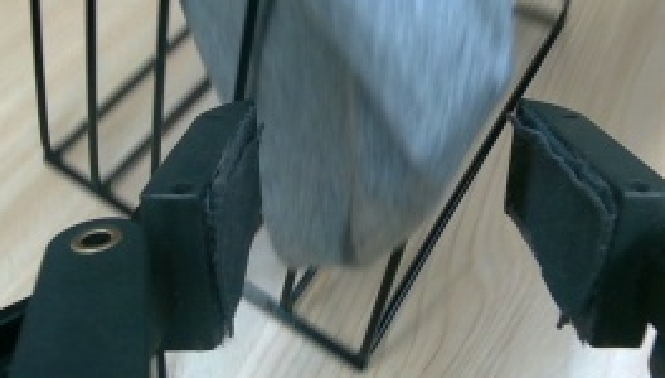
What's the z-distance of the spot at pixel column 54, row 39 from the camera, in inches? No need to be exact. From the lens, the spot at pixel column 54, row 39 is about 11 inches away.
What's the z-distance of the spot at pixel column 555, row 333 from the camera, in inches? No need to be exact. From the lens, the spot at pixel column 555, row 333 is about 8 inches away.
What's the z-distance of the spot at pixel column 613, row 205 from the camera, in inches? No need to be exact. From the lens, the spot at pixel column 613, row 205 is about 3 inches away.
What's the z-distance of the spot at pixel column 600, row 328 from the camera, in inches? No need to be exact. From the lens, the spot at pixel column 600, row 328 is about 3 inches away.
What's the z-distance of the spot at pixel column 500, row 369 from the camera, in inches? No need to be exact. From the lens, the spot at pixel column 500, row 369 is about 7 inches away.
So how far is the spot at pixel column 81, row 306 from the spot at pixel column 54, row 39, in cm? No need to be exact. The direct distance between the spot at pixel column 81, row 306 and the spot at pixel column 54, row 39 works out to 26 centimeters.
